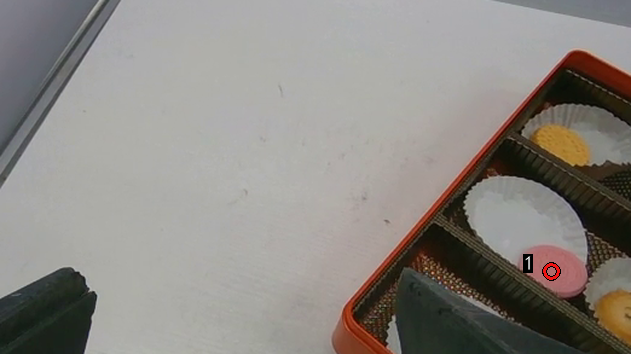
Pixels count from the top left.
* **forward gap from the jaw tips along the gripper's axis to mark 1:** 5.1 in.
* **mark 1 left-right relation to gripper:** Right.
